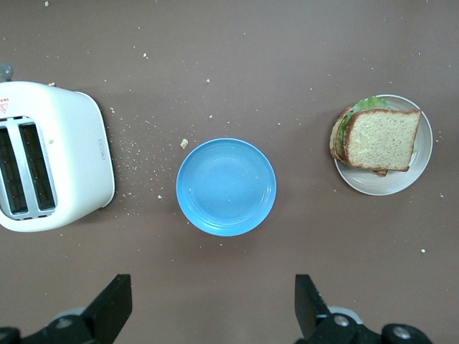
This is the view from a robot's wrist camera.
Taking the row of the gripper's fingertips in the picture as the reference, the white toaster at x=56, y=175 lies above it.
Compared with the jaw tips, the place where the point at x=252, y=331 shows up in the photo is lower.
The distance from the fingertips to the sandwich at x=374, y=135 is 427 mm.
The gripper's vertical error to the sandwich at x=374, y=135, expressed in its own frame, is 102 mm up.
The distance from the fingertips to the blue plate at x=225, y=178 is 404 mm.
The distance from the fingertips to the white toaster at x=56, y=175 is 345 mm.
